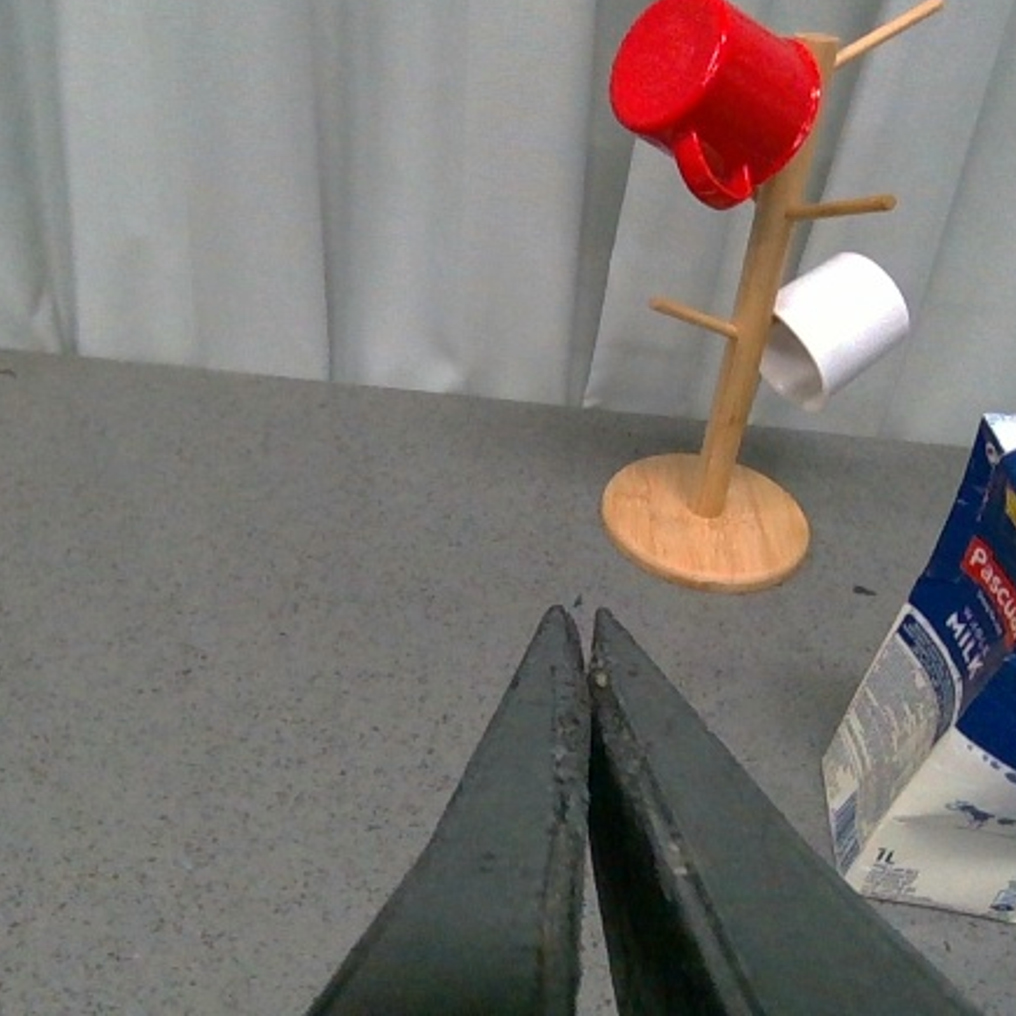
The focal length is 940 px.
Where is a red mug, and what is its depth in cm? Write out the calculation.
Position in the image: (711, 87)
Edges: (642, 14), (789, 161)
Span in pixels = √((789 − 642)² + (161 − 14)²) = 208 px
Real span ≈ 9.4 cm
Distance = focal length × real span ÷ span in pixels = 940 × 9.4 ÷ 208 = 42.5 cm
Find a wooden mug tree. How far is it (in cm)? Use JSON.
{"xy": [701, 519], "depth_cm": 58.6}
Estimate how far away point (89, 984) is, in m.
0.340
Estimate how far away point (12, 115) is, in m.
0.659
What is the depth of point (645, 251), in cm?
63.0
